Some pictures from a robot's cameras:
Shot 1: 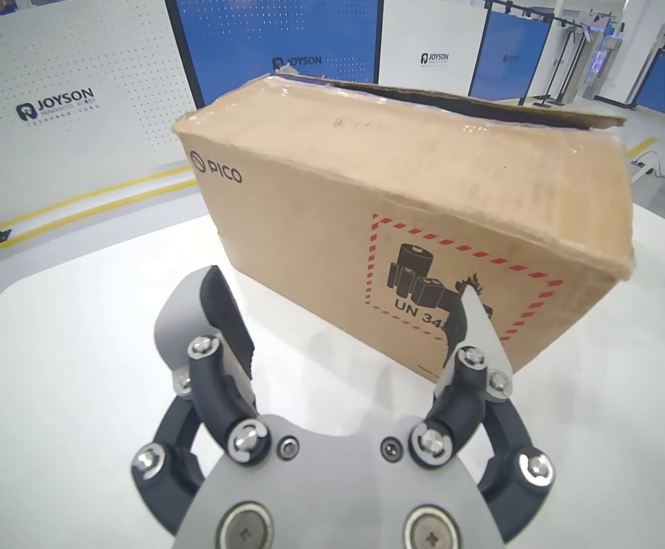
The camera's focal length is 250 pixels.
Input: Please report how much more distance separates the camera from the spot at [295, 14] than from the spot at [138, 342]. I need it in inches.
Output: 52.0 in
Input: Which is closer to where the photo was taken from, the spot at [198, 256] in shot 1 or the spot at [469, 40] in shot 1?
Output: the spot at [198, 256] in shot 1
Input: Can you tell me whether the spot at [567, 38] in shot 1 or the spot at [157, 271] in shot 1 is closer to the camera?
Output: the spot at [157, 271] in shot 1
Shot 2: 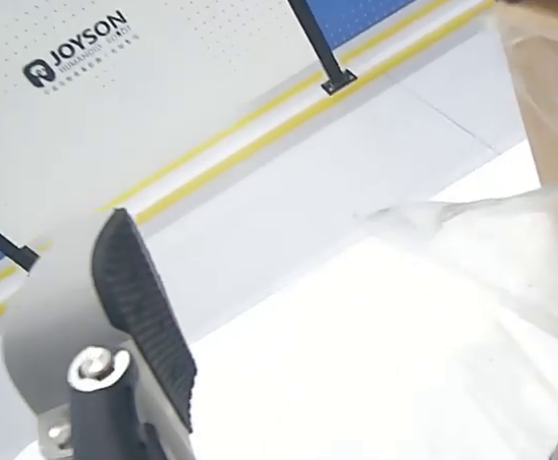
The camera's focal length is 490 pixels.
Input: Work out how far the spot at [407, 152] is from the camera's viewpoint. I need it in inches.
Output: 56.5 in
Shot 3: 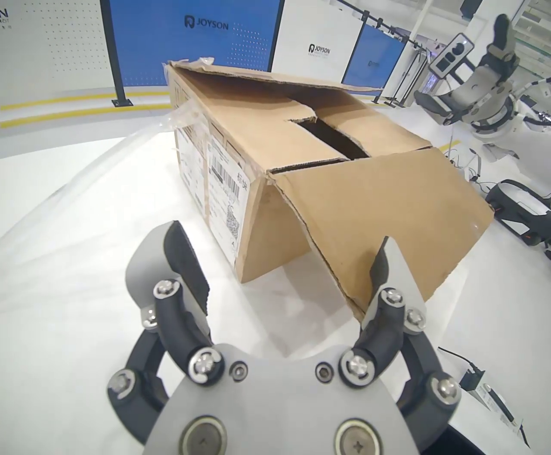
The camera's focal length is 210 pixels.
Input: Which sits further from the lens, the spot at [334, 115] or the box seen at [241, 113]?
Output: the spot at [334, 115]
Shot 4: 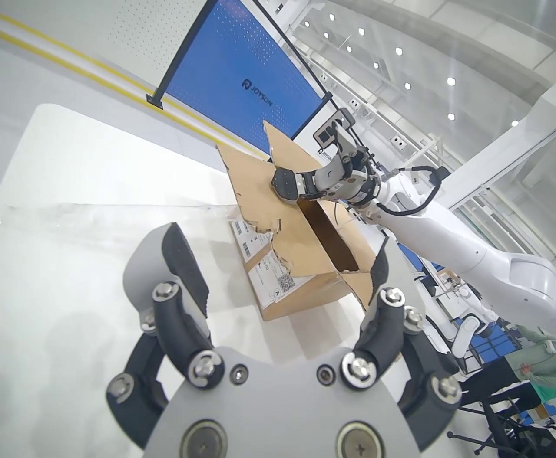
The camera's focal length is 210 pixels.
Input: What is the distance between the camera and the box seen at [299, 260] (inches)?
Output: 11.0 in
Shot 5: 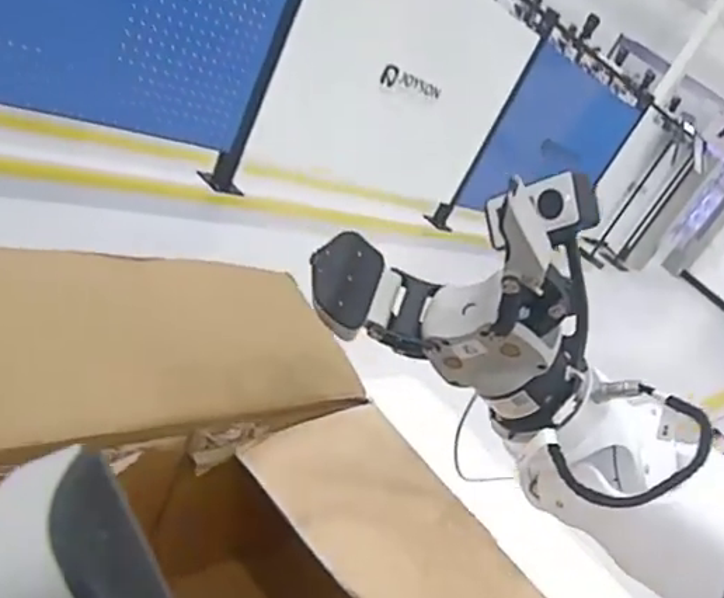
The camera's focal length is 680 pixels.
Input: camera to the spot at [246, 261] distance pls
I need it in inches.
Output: 96.0 in
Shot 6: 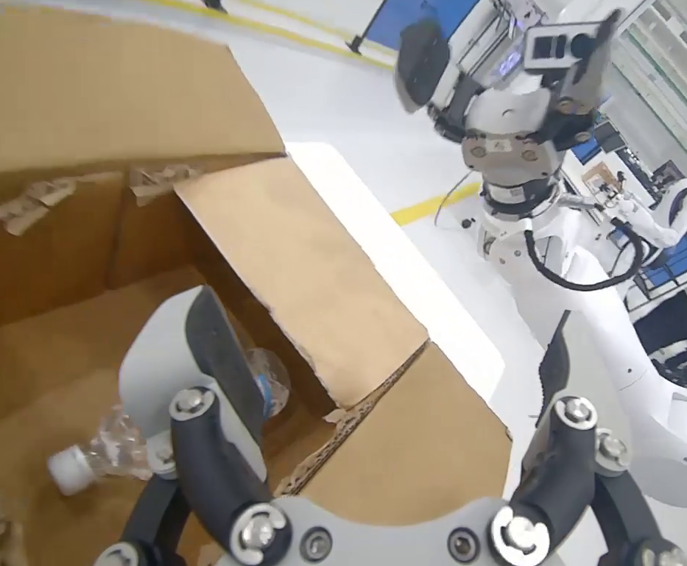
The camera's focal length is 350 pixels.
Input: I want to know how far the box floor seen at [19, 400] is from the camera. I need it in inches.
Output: 11.3 in
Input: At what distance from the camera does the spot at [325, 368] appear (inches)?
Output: 10.6 in
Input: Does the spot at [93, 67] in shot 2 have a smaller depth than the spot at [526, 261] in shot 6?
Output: no
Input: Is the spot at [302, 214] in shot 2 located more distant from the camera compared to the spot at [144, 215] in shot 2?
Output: no
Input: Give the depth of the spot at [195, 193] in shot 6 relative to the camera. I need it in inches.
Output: 11.8 in
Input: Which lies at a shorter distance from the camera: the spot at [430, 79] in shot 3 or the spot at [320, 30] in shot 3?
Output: the spot at [320, 30] in shot 3
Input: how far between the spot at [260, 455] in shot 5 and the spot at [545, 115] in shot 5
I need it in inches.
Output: 150.7 in
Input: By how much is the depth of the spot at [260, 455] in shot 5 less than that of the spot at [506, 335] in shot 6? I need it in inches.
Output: 67.2 in
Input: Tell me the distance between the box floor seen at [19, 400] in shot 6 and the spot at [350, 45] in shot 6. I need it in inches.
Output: 141.6 in
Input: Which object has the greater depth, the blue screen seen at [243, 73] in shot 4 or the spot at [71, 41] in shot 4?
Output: the blue screen seen at [243, 73] in shot 4
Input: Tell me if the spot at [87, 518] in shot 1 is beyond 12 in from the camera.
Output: no
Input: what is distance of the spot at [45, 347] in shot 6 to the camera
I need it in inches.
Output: 12.5 in
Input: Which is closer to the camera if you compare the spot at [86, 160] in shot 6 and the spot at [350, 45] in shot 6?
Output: the spot at [86, 160] in shot 6
